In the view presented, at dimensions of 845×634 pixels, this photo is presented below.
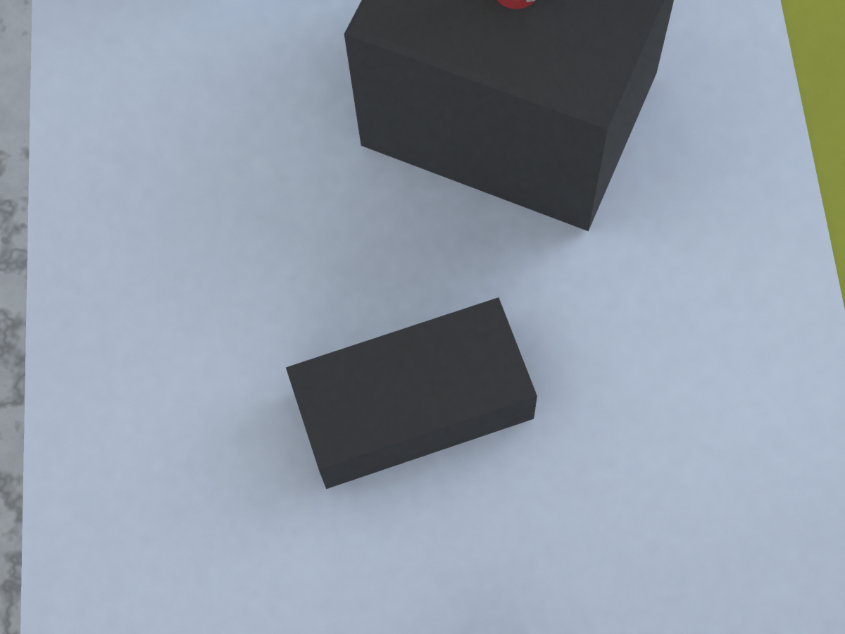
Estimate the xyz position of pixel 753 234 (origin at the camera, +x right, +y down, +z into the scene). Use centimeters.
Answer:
(12.3, -3.1, 52.5)

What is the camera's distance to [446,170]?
1.737 ft

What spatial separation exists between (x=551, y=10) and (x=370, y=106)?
0.255ft

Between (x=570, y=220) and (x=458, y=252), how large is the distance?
4.3cm

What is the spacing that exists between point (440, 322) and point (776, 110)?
163 mm

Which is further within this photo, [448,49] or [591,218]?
[591,218]

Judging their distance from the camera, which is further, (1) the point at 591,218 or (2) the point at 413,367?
(1) the point at 591,218

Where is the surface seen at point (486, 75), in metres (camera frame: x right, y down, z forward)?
(0.021, -0.079, 0.458)

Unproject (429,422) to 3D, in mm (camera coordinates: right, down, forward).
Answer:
(2, 35, 475)

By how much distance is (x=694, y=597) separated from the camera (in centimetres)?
47.7

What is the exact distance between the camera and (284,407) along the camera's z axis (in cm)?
50.6

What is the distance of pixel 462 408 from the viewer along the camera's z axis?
476mm

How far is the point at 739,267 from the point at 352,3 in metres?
0.186

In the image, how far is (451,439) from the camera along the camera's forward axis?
0.491 m

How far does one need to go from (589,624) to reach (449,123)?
0.178 metres

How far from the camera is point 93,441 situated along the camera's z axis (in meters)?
0.504

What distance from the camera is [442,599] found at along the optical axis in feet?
1.574

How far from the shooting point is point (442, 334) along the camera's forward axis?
0.486 m

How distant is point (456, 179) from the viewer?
1.746 feet

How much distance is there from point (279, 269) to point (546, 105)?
0.127m
